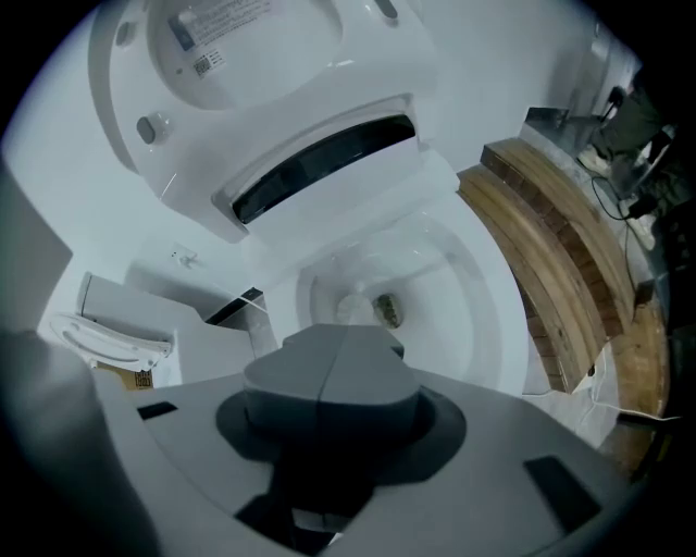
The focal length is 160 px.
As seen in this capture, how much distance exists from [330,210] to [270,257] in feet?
0.405

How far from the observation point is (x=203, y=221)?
185 mm

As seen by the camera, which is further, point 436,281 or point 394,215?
point 436,281

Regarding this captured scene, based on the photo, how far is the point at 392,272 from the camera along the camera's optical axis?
38.9 cm

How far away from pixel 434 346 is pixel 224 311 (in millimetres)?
942

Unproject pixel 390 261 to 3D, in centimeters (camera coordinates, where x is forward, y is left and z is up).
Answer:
(37.3, -10.7, 4.5)

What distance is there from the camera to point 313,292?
0.325 m

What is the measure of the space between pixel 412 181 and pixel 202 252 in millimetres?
615

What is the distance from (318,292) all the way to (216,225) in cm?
22.3

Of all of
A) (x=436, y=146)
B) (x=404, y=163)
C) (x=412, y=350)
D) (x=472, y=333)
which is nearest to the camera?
(x=404, y=163)

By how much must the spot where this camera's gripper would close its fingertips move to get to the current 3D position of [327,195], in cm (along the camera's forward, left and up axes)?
(10.5, 1.6, 17.1)

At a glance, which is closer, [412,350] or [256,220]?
[256,220]

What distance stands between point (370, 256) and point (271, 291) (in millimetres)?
225

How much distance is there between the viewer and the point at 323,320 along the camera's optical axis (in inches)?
13.26

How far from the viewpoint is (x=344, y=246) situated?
10.29 inches

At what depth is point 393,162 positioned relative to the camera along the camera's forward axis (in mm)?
202

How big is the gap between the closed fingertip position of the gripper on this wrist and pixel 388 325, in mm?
357

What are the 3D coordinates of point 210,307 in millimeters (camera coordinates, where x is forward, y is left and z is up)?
(678, 665, -131)

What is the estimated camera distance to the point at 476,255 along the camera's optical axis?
0.205 meters

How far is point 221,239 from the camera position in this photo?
0.441 metres

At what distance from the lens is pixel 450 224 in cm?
22.9

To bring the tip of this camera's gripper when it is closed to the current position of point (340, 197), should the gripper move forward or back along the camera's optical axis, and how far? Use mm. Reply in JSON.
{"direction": "forward", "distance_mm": 111}

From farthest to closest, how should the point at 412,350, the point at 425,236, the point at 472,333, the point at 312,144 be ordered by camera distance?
the point at 412,350, the point at 425,236, the point at 472,333, the point at 312,144

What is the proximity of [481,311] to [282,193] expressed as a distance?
0.342 m

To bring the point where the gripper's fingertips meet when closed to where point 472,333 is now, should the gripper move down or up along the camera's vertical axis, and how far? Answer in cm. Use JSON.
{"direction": "down", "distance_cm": 3.7}

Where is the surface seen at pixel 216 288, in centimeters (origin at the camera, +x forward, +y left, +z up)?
(60.5, 55.0, -3.4)

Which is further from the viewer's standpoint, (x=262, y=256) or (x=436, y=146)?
(x=436, y=146)
